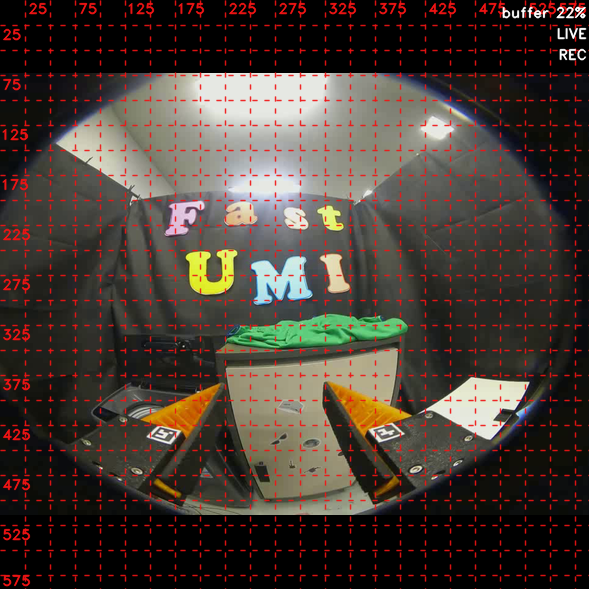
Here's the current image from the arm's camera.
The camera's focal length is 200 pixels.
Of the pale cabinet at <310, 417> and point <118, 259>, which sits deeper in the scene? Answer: point <118, 259>
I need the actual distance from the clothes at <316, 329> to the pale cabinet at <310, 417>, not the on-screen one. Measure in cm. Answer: around 23.4 centimeters
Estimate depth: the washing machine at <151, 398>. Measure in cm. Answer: around 45.6 centimeters
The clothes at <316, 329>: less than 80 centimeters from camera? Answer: yes
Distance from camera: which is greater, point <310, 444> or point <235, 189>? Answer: point <235, 189>
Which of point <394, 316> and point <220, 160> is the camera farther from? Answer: point <220, 160>
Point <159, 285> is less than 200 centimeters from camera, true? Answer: yes
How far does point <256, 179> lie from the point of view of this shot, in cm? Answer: around 238.3 centimeters
